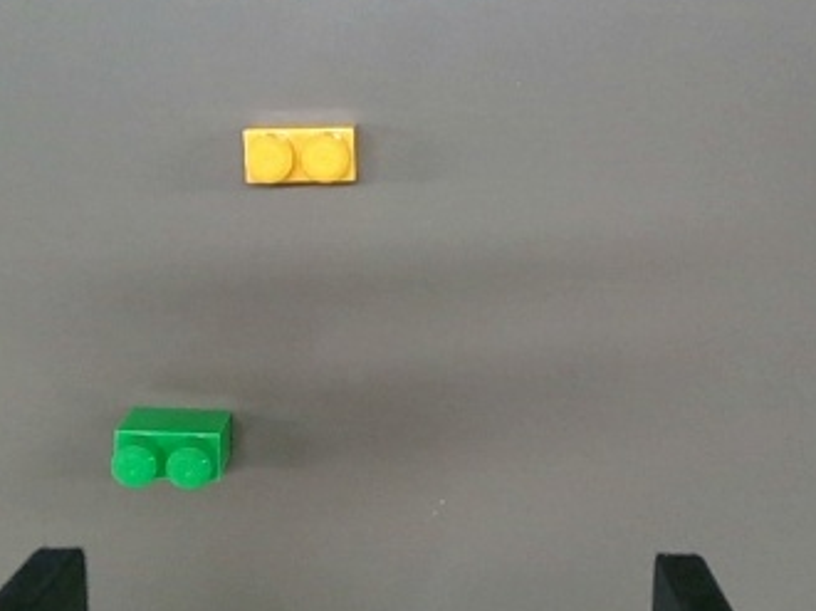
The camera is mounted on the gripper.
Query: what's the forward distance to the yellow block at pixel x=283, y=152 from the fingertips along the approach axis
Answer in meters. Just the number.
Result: 0.380
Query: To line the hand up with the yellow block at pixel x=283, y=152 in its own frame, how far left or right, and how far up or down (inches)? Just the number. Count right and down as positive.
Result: -3.0, -2.4
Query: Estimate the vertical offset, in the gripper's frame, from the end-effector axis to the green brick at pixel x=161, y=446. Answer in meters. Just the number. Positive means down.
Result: 0.113
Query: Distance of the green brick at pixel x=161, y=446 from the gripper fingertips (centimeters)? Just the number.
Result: 44.1
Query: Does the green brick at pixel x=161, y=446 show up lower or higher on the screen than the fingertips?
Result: higher
